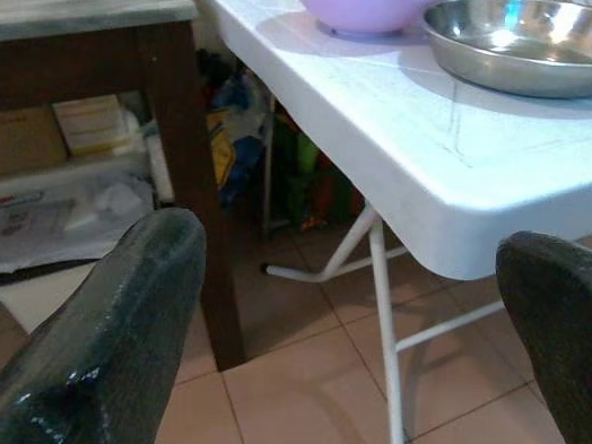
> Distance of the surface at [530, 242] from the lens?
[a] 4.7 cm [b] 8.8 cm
b
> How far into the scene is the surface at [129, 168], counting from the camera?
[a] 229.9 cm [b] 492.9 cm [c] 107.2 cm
c
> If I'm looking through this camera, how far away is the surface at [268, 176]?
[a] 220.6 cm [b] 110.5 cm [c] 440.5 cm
b
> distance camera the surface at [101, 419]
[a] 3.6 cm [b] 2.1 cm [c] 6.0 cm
c
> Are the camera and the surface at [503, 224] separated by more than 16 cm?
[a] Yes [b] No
a
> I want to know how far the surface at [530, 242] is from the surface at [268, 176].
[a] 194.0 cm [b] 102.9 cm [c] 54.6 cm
b
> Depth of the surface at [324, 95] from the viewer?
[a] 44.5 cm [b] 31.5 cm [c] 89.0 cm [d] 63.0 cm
b
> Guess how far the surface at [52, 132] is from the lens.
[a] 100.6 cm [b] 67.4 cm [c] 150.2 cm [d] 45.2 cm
a
